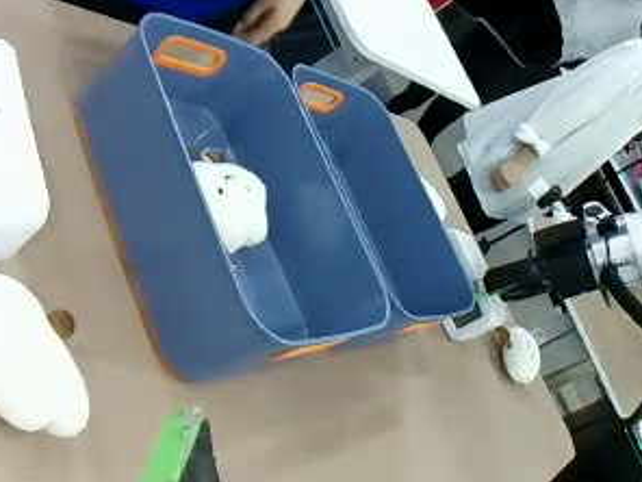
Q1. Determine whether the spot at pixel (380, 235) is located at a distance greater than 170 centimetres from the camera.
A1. no

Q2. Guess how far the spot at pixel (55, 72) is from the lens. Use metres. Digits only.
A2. 0.608

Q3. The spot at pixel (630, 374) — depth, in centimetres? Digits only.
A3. 207.3

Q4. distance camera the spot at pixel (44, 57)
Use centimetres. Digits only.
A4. 60.6

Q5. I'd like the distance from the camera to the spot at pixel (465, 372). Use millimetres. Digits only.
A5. 953

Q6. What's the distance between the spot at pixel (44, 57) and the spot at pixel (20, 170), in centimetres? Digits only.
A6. 20.7

